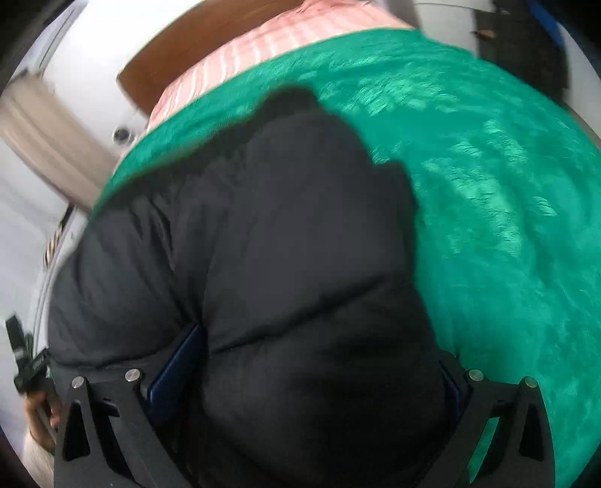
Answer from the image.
Out of the spot at pixel (419, 83) and the spot at pixel (340, 65), the one further from the camera is the spot at pixel (340, 65).
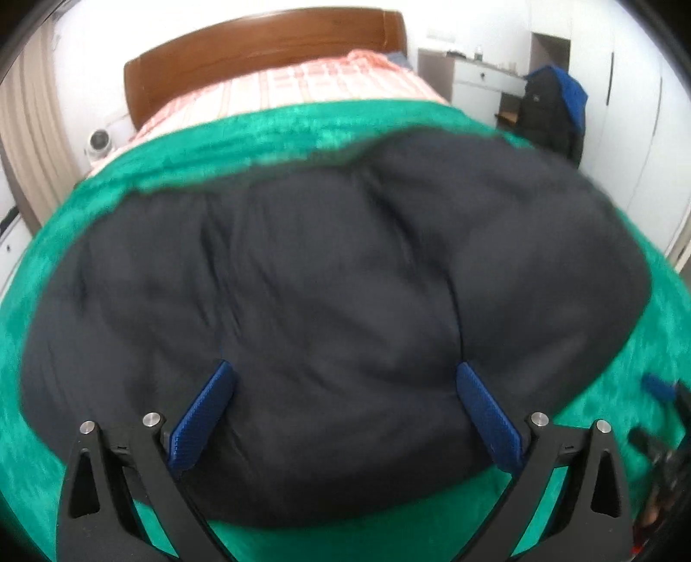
Out of the spot at pixel (247, 335) and the spot at pixel (398, 102), the one further from the camera is the spot at pixel (398, 102).
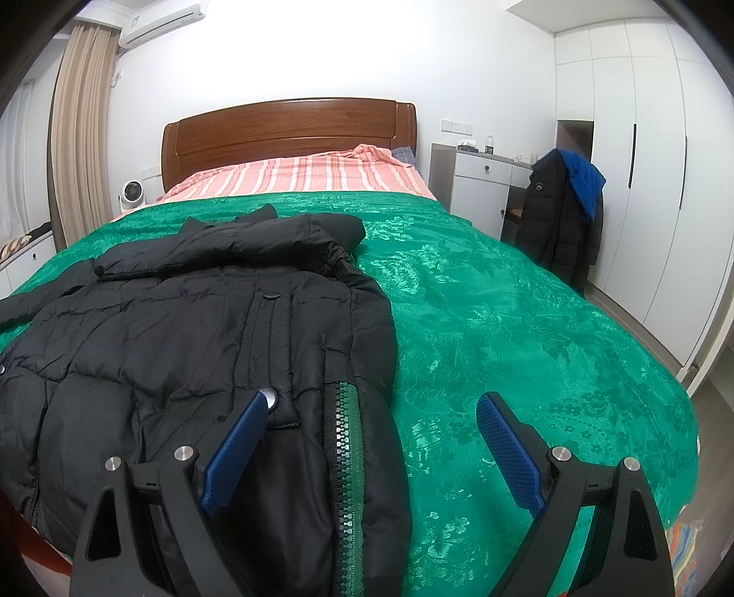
Out of the spot at pixel (283, 421) and the spot at pixel (377, 158), the one further from the camera is the spot at pixel (377, 158).
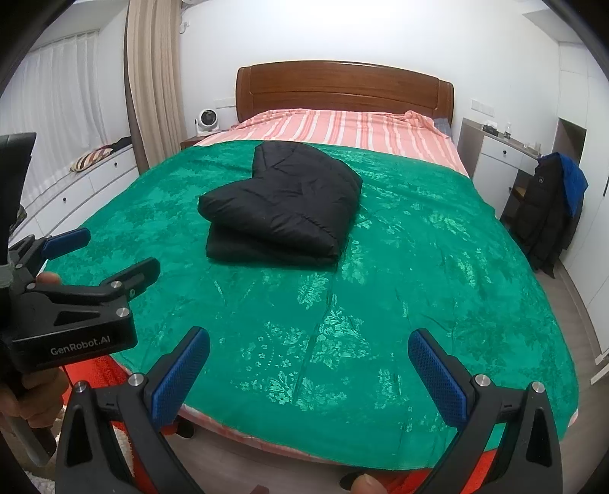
Out of the spot at pixel (297, 196) and the spot at pixel (317, 87), the one further from the camera is the spot at pixel (317, 87).
